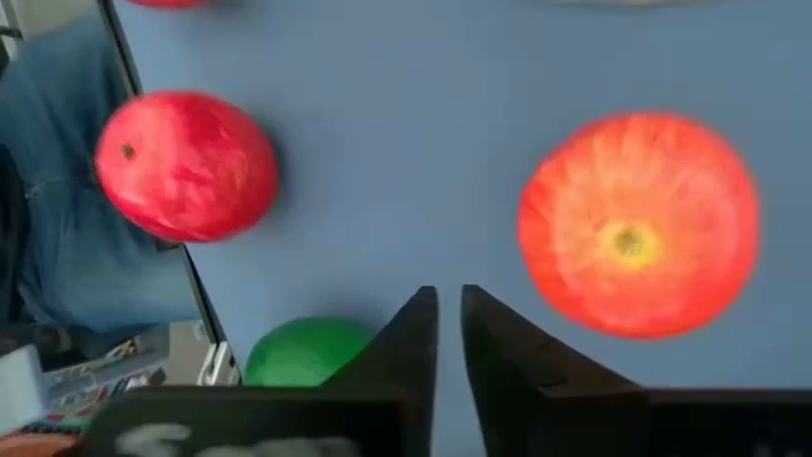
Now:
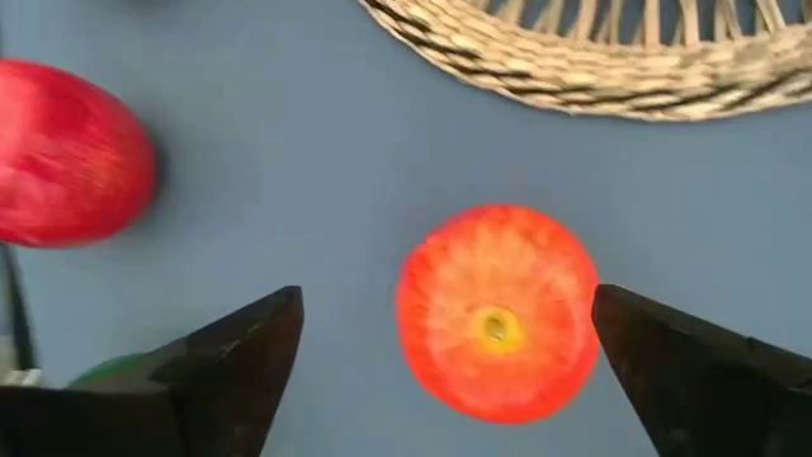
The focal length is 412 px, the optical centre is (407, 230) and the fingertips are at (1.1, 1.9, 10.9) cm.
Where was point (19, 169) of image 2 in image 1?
[180, 179]
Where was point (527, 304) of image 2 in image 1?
[660, 211]
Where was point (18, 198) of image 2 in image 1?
[185, 204]
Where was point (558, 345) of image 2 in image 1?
[704, 249]
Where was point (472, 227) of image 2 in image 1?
[588, 145]
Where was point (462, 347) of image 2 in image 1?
[594, 267]
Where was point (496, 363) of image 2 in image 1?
[634, 278]
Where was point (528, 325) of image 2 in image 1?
[665, 233]
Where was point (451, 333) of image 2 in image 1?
[579, 254]
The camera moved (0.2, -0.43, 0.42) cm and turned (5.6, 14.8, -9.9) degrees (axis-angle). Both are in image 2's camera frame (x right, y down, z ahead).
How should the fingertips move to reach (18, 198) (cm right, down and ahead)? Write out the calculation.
Same point in image 1: (185, 204)
Lens distortion: small, but the shift is too small to rely on once the turn is undone
Estimated depth ≈ 15.3 cm
Right of the camera ≈ -14.7 cm
Down from the camera ≈ -1.2 cm
Offset = (right, down, depth) - fingertips = (-14.7, -1.2, 15.3) - (1.1, 1.9, 10.9) = (-15.8, -3.1, 4.4) cm
Would closing now pinch that exact spot? no
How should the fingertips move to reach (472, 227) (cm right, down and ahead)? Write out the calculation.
Same point in image 1: (588, 145)
Lens distortion: small, but the shift is too small to rely on once the turn is undone
Estimated depth ≈ 14.1 cm
Right of the camera = (x - centre x) * depth / focal length = (472 - 407) * 14.1 / 412 = 2.2 cm
Down from the camera = (y - centre y) * depth / focal length = (227 - 230) * 14.1 / 412 = -0.1 cm
Offset = (right, down, depth) - fingertips = (2.2, -0.1, 14.1) - (1.1, 1.9, 10.9) = (1.1, -2.0, 3.2) cm
Would closing now pinch that exact spot? no
